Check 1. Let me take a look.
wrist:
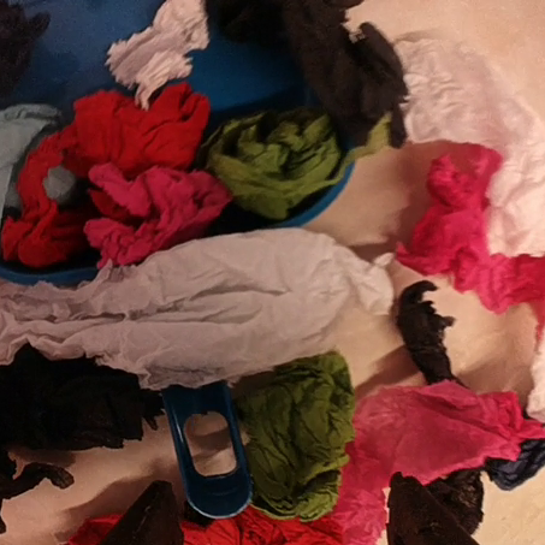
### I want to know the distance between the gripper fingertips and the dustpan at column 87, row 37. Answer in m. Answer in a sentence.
The gap is 0.148 metres.

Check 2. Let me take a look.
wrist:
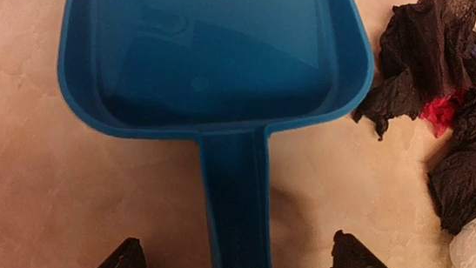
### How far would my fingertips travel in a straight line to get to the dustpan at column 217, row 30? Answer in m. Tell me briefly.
About 0.086 metres from the dustpan at column 217, row 30.

